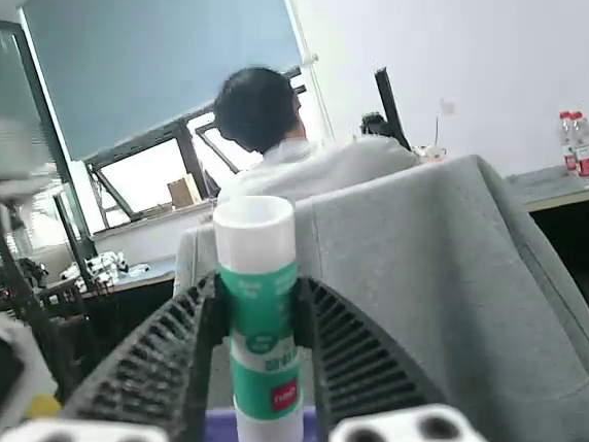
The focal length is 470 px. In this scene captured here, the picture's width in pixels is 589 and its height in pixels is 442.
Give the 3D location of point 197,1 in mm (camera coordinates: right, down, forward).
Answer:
(-505, -1139, 2397)

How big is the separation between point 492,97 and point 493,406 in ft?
5.077

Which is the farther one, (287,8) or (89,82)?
(89,82)

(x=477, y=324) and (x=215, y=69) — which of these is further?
(x=215, y=69)

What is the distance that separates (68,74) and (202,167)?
1176 millimetres

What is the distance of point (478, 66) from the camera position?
1.820m

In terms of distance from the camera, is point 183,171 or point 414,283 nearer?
point 414,283

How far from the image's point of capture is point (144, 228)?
9.068ft

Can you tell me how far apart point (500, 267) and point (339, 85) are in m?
1.733

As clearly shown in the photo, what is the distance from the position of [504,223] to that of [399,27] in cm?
163.2

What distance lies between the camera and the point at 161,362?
9.5cm

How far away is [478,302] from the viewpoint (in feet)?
1.772

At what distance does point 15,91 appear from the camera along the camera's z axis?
2.878 metres

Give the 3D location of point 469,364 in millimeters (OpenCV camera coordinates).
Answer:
(202, 166, 552)

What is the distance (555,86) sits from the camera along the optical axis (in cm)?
170.1

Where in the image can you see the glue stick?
(260, 316)

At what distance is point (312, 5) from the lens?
6.891 ft

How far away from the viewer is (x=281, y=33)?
2.211 meters
